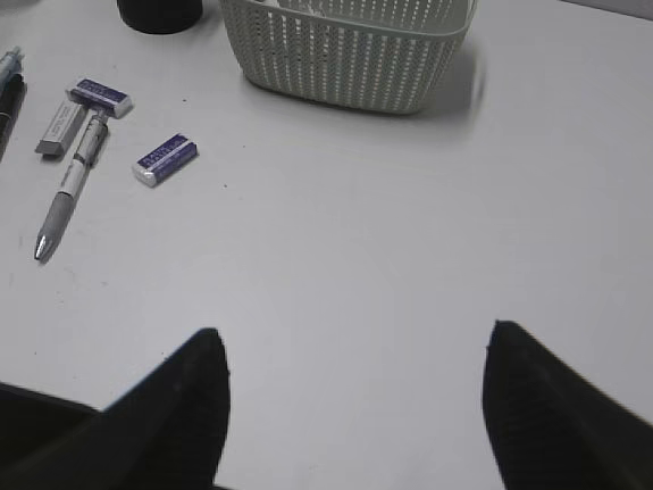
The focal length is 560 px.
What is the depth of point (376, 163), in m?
0.465
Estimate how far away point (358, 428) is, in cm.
33.8
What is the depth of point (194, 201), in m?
0.422
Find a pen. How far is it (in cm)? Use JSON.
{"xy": [68, 193], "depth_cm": 40.5}
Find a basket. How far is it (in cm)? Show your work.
Location: (353, 51)
Endpoints: (236, 57), (451, 57)
Apparent span = 451 - 236 = 215 px
Physical span: about 18.0 cm
Distance from the camera = focal length * physical span / apparent span = 560 * 18.0 / 215 = 46.9 cm
